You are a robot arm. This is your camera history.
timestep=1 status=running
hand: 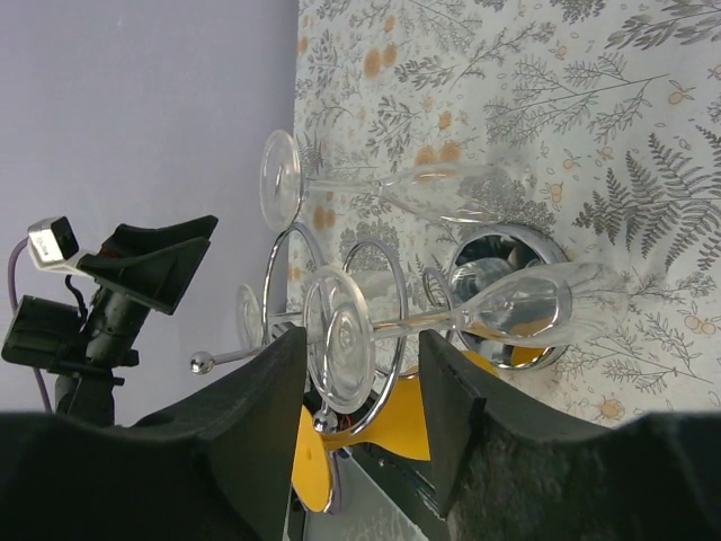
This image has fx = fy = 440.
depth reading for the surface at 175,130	77.6 cm
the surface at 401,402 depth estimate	34.1 cm
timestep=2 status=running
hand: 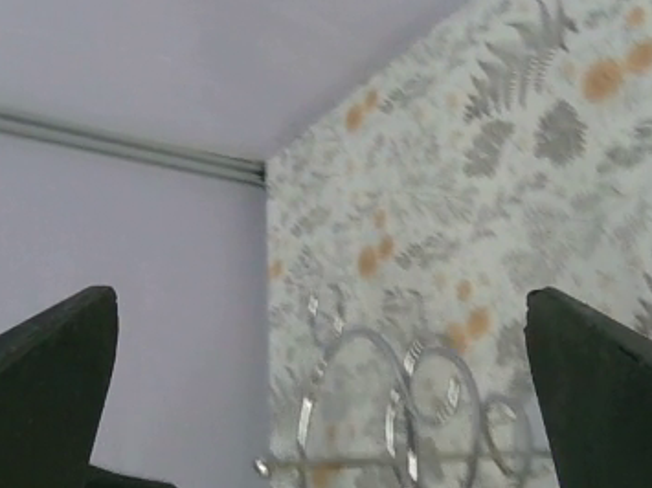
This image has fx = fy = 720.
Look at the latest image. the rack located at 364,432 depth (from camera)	83.2 cm
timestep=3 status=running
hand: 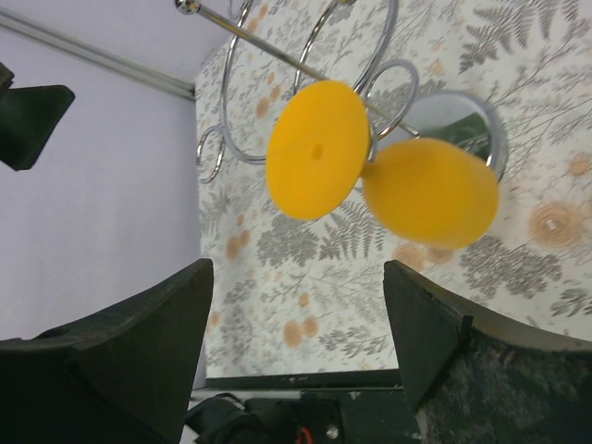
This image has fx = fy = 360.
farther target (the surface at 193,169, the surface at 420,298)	the surface at 193,169
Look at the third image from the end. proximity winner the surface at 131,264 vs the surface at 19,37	the surface at 131,264
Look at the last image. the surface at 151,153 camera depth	84.1 cm
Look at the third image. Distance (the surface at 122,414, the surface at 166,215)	79.1 cm
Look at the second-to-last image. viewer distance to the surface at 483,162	72.6 cm
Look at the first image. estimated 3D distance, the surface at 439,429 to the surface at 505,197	37.5 cm
